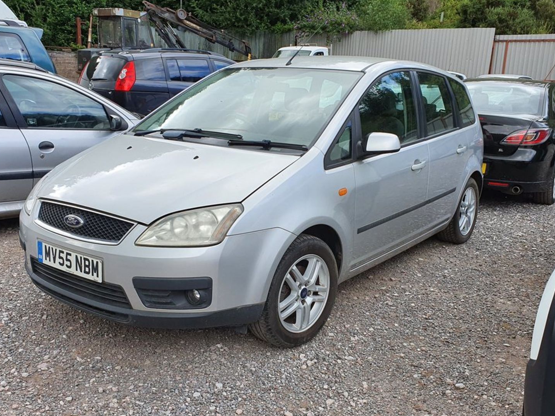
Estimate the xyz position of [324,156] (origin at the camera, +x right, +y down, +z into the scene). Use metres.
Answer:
(0.27, -0.29, 3.31)

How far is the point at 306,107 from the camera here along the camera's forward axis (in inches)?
144

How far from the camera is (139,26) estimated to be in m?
18.3

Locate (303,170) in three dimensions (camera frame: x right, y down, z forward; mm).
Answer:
(144, -202, 3143)

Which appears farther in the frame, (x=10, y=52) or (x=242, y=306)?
(x=10, y=52)

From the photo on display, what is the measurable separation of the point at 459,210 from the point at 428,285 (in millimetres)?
1046

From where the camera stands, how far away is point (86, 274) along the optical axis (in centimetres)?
286

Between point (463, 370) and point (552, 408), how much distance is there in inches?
49.4

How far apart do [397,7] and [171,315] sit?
2387 centimetres

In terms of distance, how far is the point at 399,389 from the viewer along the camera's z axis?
2.89m

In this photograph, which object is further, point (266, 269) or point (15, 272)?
point (15, 272)

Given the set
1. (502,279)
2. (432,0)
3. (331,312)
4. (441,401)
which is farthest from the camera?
(432,0)

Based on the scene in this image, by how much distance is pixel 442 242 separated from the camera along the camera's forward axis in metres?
5.19

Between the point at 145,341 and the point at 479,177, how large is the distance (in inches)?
137

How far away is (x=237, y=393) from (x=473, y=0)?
25.9 metres

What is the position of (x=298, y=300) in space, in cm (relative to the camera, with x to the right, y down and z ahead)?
(12, 52, 317)

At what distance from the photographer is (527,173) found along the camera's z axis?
20.6ft

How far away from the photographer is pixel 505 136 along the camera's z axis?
20.6 feet

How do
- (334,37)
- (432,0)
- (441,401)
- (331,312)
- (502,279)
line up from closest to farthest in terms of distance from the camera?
(441,401), (331,312), (502,279), (334,37), (432,0)

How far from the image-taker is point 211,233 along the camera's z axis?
9.04ft

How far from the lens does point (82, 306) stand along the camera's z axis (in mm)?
2934

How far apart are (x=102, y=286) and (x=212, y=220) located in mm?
645

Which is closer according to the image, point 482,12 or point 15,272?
point 15,272
